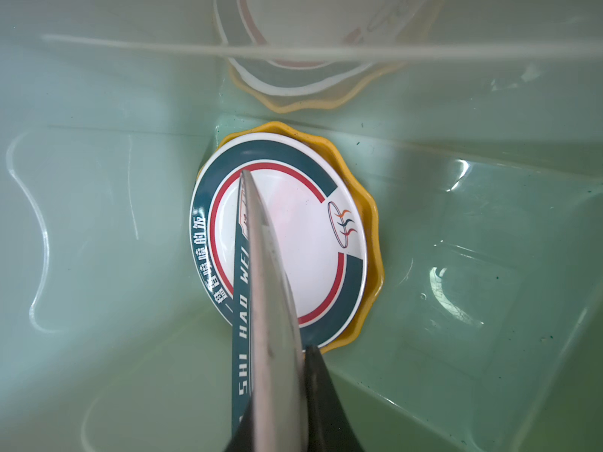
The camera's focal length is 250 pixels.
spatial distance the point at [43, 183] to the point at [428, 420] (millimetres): 322
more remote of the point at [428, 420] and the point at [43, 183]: point at [428, 420]
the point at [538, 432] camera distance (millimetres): 184
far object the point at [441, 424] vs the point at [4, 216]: point at [441, 424]
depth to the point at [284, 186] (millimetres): 205
